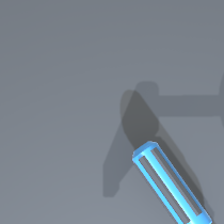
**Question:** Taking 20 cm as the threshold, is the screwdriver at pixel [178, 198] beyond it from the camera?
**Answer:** Yep.

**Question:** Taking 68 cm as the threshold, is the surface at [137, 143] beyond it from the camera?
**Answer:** Nope.

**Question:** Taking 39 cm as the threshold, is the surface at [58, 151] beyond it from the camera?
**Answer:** Nope.

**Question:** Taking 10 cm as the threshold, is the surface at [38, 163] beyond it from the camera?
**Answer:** Yep.

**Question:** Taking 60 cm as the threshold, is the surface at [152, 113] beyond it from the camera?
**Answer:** Nope.

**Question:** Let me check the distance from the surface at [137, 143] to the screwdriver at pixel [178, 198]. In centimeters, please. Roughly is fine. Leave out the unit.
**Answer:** 4

